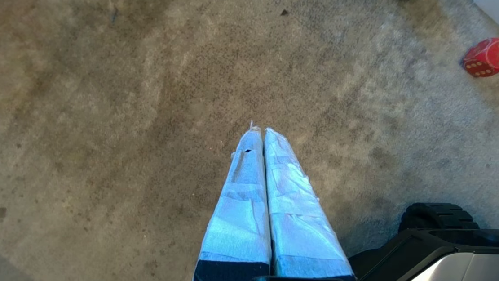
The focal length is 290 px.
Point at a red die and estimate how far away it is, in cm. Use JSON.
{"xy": [488, 58], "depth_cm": 48.6}
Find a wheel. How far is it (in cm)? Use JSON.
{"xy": [426, 215], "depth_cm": 48.6}
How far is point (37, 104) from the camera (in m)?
0.555
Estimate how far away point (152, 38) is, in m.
0.543
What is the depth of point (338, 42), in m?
0.538
